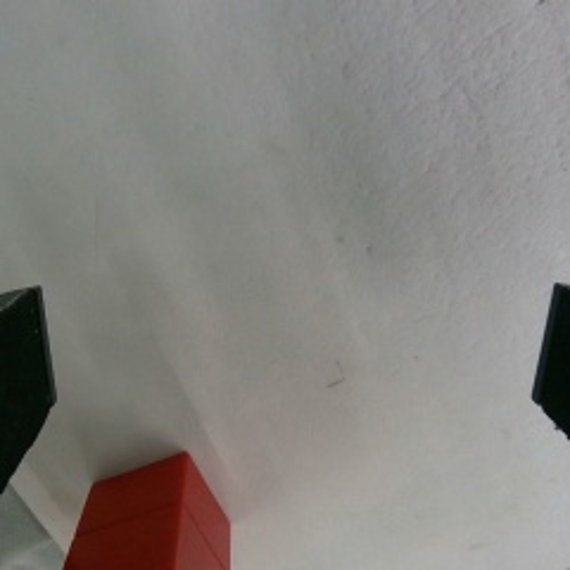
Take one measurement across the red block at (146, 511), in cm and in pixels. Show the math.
Real size ≈ 3.8 cm
Endpoints: (84, 511), (222, 511)
Apparent size = 222 - 84 = 138 px
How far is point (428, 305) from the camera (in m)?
0.13
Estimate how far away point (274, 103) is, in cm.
11.2
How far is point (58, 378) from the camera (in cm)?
13.5
